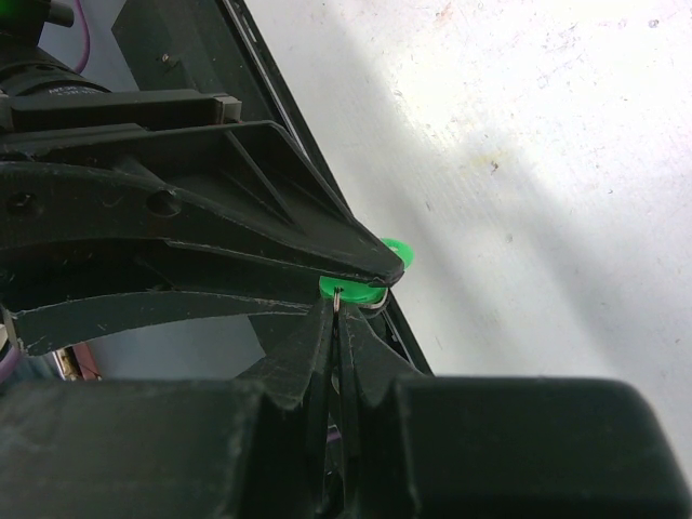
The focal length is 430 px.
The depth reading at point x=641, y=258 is 228 mm.
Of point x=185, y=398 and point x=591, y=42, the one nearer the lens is point x=185, y=398.
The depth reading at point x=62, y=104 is 127 mm.
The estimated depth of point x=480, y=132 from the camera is 264 mm.
